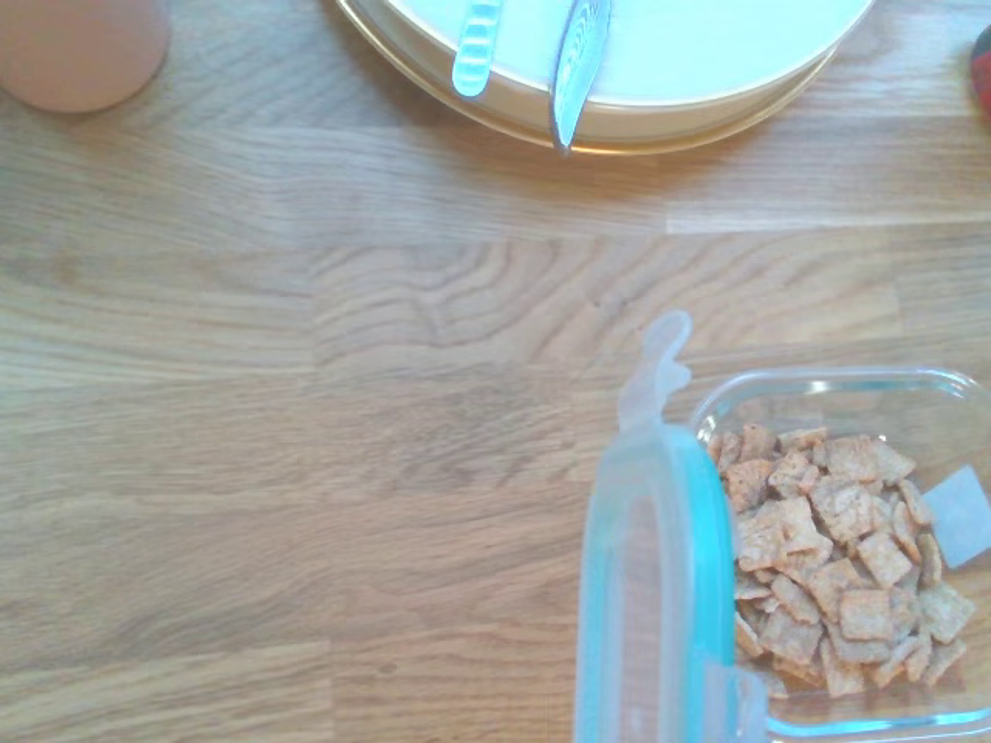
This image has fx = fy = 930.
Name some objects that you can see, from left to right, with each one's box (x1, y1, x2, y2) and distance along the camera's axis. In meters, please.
1. white plate: [386, 0, 872, 107], 0.361 m
2. silver knife: [452, 0, 502, 98], 0.343 m
3. silver knife: [551, 0, 612, 152], 0.350 m
4. cereal square: [725, 460, 774, 514], 0.361 m
5. cereal square: [739, 424, 777, 463], 0.369 m
6. cereal square: [760, 608, 822, 666], 0.348 m
7. cereal square: [771, 574, 821, 624], 0.349 m
8. cereal square: [807, 557, 867, 622], 0.351 m
9. cereal square: [810, 477, 873, 543], 0.360 m
10. cereal square: [821, 638, 866, 698], 0.349 m
11. cereal square: [825, 435, 878, 483], 0.377 m
12. cereal square: [839, 590, 893, 641], 0.347 m
13. cereal square: [858, 532, 912, 588], 0.359 m
14. cereal square: [873, 440, 917, 484], 0.377 m
15. cereal square: [918, 582, 976, 644], 0.361 m
16. cereal square: [921, 639, 966, 686], 0.358 m

